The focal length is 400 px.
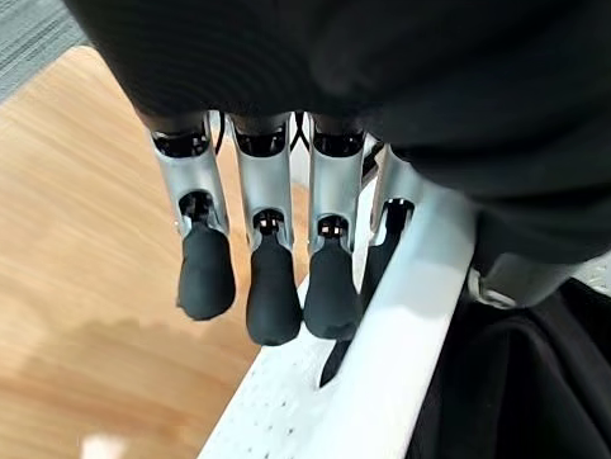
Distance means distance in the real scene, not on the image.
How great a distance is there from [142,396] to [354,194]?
19.2 centimetres

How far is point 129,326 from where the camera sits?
9.88 inches

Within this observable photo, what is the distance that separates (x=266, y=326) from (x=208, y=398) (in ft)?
0.601

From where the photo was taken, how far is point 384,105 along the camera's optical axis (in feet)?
0.221

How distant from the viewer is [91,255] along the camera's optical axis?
259mm

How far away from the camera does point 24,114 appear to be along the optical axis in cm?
27.7

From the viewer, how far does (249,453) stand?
15.3cm

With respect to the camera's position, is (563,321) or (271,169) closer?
(563,321)

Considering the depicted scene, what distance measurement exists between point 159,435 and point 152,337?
60mm

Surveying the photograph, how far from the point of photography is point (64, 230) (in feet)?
0.847

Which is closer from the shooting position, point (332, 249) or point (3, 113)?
point (332, 249)

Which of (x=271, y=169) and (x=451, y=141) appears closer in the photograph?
(x=451, y=141)

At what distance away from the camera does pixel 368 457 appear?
6.5cm

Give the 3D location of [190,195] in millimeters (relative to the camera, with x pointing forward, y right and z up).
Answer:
(122, -35, 10)

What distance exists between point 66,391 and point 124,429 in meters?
0.039

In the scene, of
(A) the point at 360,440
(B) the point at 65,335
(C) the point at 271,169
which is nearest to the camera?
(A) the point at 360,440

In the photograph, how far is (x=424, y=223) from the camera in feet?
0.272

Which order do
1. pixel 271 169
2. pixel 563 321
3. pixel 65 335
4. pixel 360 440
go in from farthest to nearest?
1. pixel 65 335
2. pixel 271 169
3. pixel 563 321
4. pixel 360 440

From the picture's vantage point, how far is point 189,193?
122 mm

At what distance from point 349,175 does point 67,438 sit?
0.209 meters

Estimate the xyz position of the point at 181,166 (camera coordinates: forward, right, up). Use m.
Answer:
(0.117, -0.036, 0.018)

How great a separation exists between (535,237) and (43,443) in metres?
0.247

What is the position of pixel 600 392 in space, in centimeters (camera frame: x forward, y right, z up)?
(9.5, 7.4, -4.1)
